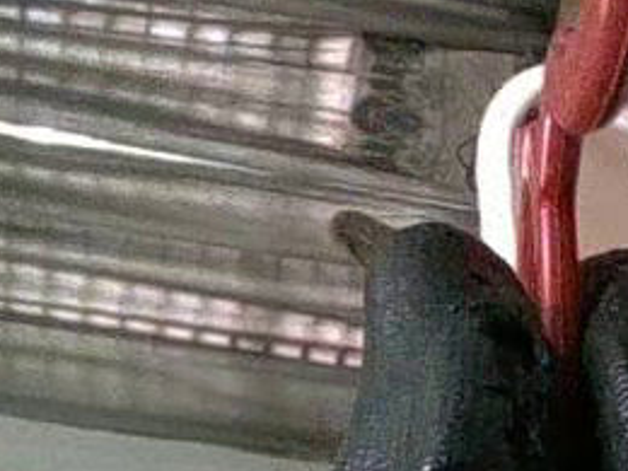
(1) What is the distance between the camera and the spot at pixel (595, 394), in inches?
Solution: Roughly 2.9in from the viewpoint.
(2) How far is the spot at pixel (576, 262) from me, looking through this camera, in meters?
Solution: Roughly 0.086m from the viewpoint.
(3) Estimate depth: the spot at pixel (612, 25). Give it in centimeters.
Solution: I'd say 7.2cm.
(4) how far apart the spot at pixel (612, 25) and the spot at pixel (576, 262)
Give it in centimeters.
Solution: About 2.3cm, straight-line.
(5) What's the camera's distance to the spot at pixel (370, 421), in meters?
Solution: Approximately 0.068m.
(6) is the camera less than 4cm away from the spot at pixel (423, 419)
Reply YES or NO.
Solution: NO
